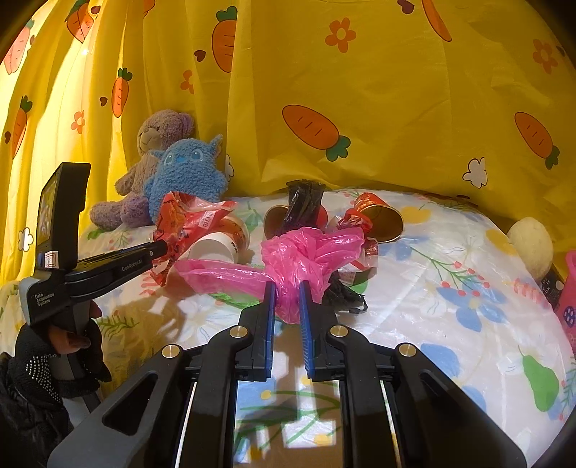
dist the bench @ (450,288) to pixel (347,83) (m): 0.40
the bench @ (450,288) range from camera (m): 0.21
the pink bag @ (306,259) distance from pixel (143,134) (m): 0.62
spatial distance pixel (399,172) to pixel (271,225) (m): 0.28
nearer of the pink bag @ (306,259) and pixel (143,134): pink bag @ (306,259)
